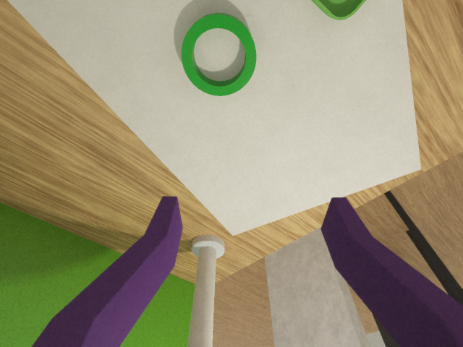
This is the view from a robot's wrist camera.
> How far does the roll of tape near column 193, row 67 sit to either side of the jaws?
Left: 7 cm
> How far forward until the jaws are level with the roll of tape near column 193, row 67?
Around 29 cm
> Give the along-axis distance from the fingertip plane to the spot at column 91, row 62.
Around 31 cm
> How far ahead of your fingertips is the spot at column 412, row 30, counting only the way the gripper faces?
Around 31 cm
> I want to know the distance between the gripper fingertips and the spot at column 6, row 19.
Around 45 cm
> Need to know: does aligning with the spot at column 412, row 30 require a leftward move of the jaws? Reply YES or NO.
NO
